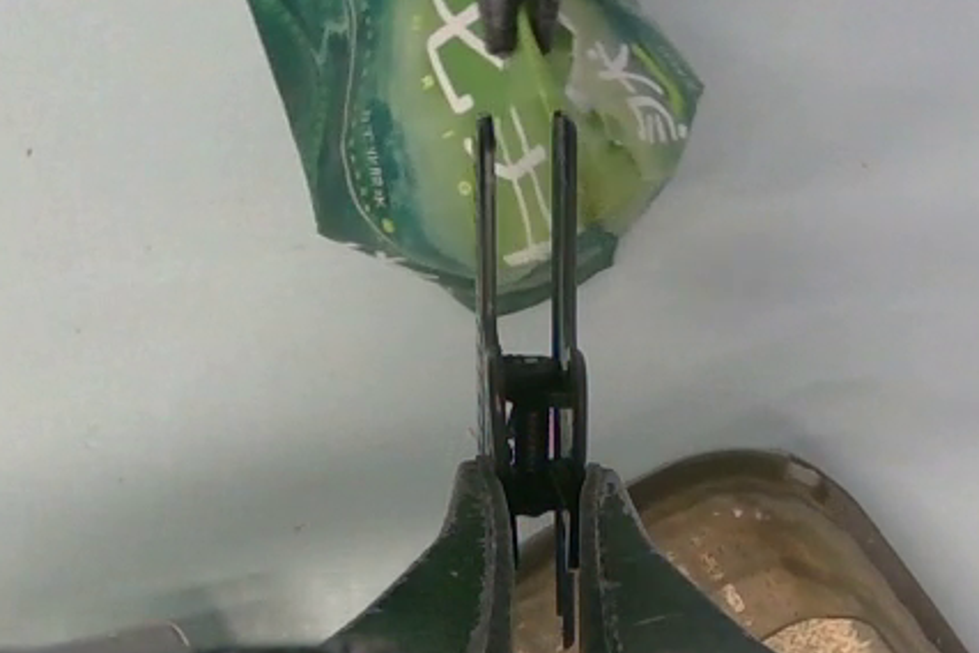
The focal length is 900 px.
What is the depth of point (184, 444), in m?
0.360
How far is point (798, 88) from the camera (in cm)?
39.1
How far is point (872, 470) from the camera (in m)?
0.401
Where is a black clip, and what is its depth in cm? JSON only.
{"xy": [532, 396], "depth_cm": 14.5}
